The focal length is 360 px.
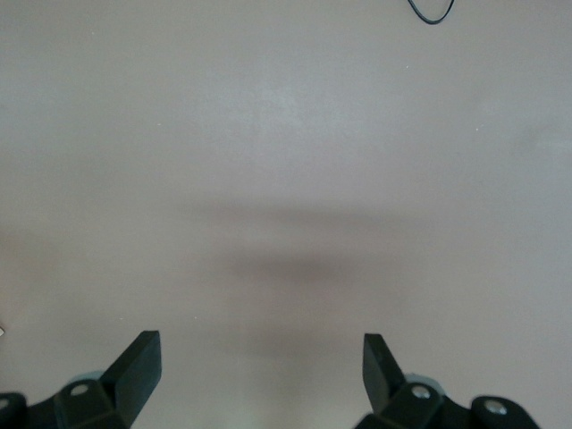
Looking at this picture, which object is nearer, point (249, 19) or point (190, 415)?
point (249, 19)

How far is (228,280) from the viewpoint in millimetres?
597

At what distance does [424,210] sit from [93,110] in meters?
0.543

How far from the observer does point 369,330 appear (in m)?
0.667

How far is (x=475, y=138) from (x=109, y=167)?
575 mm

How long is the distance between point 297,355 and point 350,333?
0.101m

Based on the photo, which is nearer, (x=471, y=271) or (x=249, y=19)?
(x=249, y=19)

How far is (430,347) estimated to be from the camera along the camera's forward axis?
0.621 m

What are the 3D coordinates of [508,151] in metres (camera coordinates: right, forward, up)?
(0.341, 0.561, 0.095)

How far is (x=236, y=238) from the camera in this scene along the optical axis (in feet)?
1.917

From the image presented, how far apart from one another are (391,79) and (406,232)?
0.242 meters

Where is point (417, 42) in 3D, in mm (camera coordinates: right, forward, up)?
(188, 531, 253)

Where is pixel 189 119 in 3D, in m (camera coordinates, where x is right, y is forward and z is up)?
(-0.157, 0.545, 0.142)

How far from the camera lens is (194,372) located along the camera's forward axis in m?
0.625

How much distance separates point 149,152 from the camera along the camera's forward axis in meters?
0.556

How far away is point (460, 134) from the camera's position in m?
0.554

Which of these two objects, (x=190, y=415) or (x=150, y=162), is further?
(x=190, y=415)

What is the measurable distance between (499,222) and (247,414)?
21.45 inches

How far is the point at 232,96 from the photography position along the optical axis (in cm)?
53.9

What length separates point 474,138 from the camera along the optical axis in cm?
55.6

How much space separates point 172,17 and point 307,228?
1.231 feet
